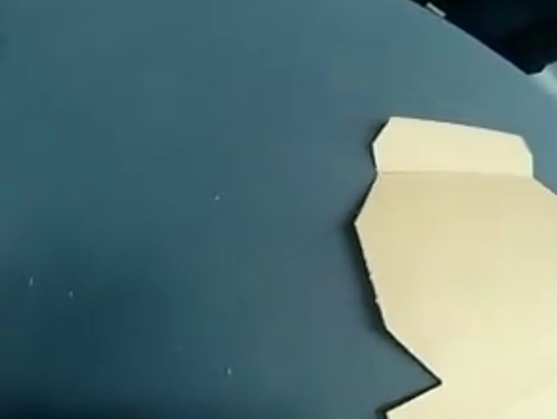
Q1. How much distance separates the camera from the point at 353,150, in cm? Tell me briefly.
A1. I'd say 26.0 cm.

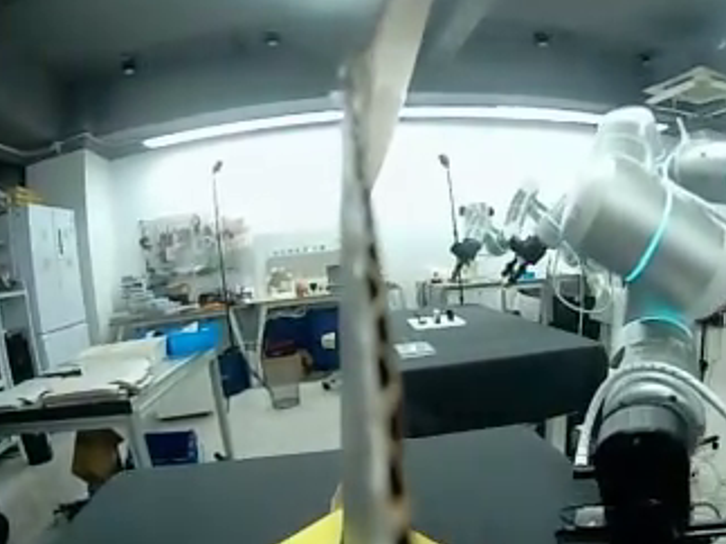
Q2. How much distance separates the camera from the point at 192,185, in cm? Tell me briefly.
A2. I'd say 470.8 cm.

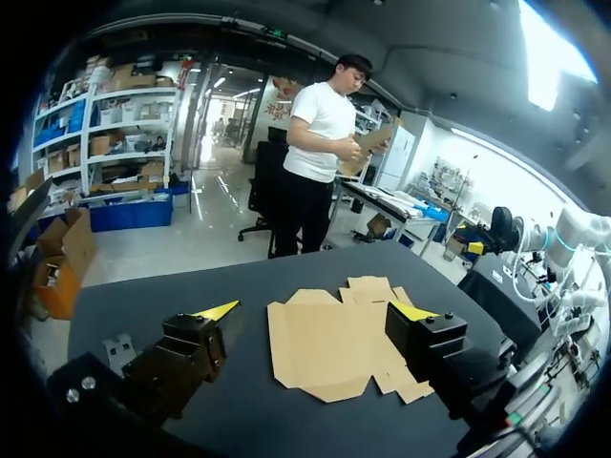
Q3. How much distance separates the camera from the flat box seen at 329,348, in cm? Tell me briefly.
A3. I'd say 34.0 cm.

